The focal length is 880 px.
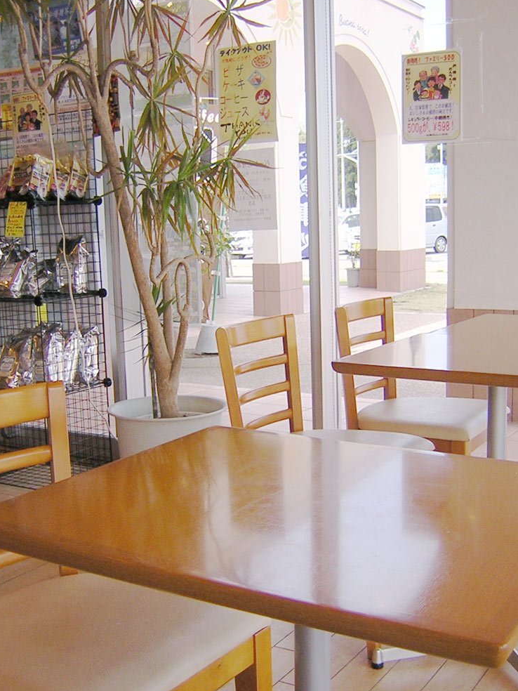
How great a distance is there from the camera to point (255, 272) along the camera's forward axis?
4340 millimetres

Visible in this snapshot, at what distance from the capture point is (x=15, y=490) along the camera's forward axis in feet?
13.1

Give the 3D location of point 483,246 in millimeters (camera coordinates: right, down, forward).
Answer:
(1101, -486, 4342)

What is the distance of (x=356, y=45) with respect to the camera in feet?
13.8

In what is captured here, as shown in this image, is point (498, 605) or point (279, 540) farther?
point (279, 540)

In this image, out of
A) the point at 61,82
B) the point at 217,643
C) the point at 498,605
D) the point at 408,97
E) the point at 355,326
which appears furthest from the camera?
the point at 355,326

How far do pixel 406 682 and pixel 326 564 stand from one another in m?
1.38

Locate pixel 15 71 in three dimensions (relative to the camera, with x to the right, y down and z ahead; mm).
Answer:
(-1205, -1350, 4372)

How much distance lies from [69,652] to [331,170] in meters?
3.20

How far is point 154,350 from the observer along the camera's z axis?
3499 mm

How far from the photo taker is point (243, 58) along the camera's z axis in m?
4.17

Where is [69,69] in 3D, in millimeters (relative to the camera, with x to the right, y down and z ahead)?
(-711, -1034, 3316)

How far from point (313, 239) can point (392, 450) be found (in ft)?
8.92

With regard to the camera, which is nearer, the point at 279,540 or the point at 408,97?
the point at 279,540

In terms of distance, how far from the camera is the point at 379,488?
4.56 ft

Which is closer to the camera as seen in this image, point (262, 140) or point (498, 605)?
point (498, 605)

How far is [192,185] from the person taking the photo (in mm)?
3352

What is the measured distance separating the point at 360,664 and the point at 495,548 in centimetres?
141

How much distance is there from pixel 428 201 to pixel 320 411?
1146 mm

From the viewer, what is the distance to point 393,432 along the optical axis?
112 inches

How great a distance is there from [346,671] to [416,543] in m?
1.35

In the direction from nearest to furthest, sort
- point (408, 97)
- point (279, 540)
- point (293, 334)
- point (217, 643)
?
point (279, 540) < point (217, 643) < point (293, 334) < point (408, 97)

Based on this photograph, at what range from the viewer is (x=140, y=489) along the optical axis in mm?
1444
